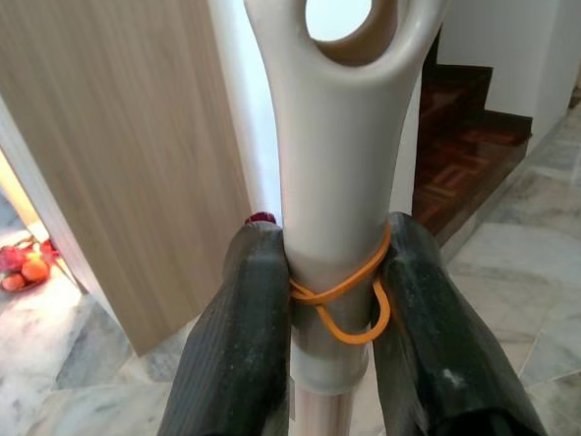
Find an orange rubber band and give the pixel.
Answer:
[353, 279]

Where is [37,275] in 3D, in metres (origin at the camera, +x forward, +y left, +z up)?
(1.365, 0.850, -0.192)

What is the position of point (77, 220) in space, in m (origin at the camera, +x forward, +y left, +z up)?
(0.838, 0.442, -0.006)

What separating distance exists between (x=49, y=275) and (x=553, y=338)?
1540 mm

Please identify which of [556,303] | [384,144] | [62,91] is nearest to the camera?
[384,144]

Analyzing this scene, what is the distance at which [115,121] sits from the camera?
822 mm

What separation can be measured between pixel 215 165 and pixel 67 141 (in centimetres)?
33.9

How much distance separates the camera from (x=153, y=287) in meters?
1.017

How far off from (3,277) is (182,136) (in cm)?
89.5

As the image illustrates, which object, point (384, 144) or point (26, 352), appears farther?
point (26, 352)

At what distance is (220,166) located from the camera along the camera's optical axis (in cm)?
103.2

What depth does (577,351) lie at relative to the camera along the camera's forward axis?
918mm

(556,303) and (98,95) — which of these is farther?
(556,303)

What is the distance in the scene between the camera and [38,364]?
1.086 m

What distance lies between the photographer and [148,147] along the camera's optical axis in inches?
34.80

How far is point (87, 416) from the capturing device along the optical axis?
36.91 inches

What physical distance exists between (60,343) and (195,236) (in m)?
0.508

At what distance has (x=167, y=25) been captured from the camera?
0.823 meters
